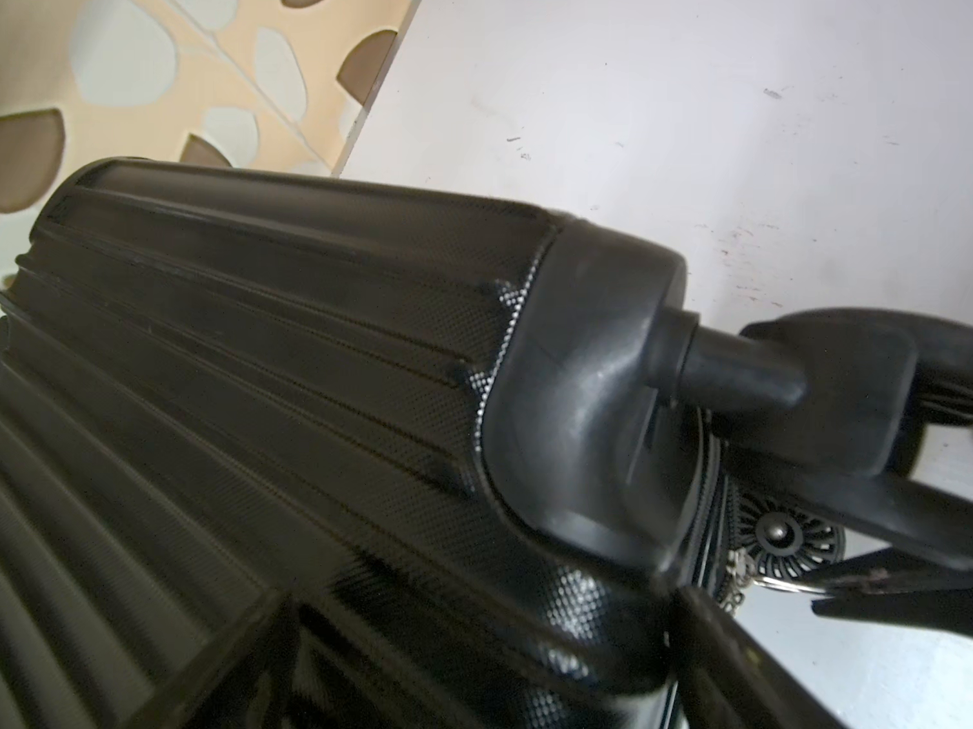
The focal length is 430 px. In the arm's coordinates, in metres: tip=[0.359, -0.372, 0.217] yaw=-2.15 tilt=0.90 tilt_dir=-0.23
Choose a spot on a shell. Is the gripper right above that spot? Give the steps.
Shell: pixel (267, 379)
Going straight down, the gripper lands at: (482, 606)
Gap right in the picture ≈ -0.061 m
Gap up in the picture ≈ 0.052 m
Picture right, in the arm's axes = (cos(yaw), sin(yaw)) = (cos(-2.15), sin(-2.15)) = (-0.547, -0.837)
Picture up, in the arm's axes = (-sin(yaw), cos(yaw)) = (0.837, -0.547)
Move = gap right × picture right + gap up × picture up = -0.061 × (-0.547, -0.837) + 0.052 × (0.837, -0.547) = (0.077, 0.023) m
New position = tip + move = (0.359, -0.372) + (0.077, 0.023) = (0.436, -0.349) m
Distance to move = √(0.077² + 0.023²) = 0.080 m
Lined up (within 0.02 m)? 0.080 ≥ 0.02, so no
